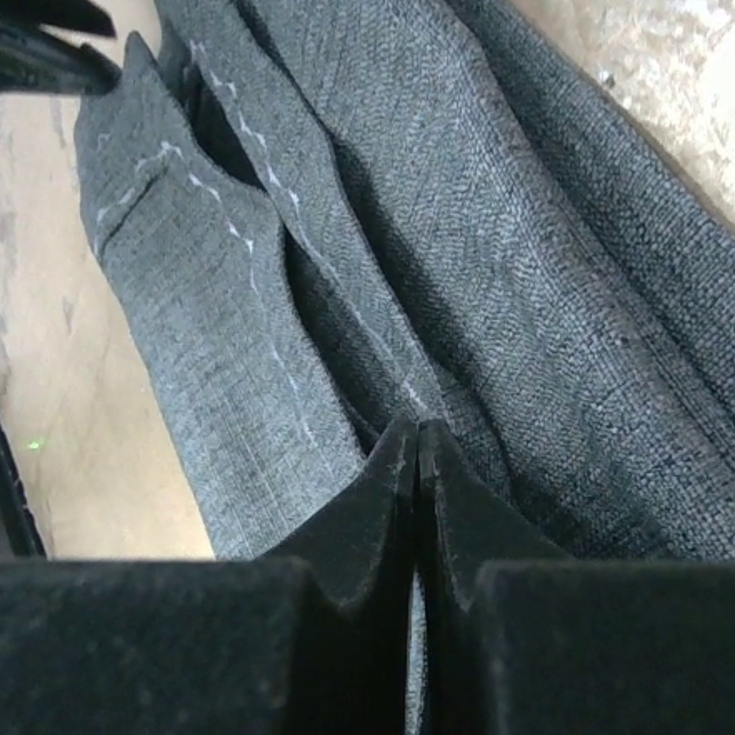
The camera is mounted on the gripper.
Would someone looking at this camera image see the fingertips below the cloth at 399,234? yes
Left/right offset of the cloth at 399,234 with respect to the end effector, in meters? 0.004 left
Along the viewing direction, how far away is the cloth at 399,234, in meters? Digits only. 0.148
